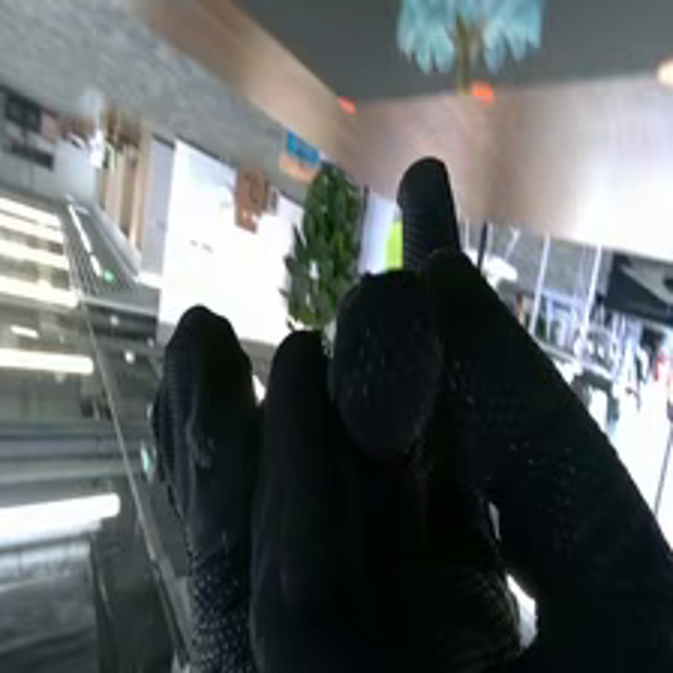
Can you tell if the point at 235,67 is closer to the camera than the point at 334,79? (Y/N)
N
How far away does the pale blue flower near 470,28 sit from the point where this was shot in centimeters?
16 centimeters
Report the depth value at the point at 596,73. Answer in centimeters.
16 centimeters
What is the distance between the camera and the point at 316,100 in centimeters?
30 centimeters
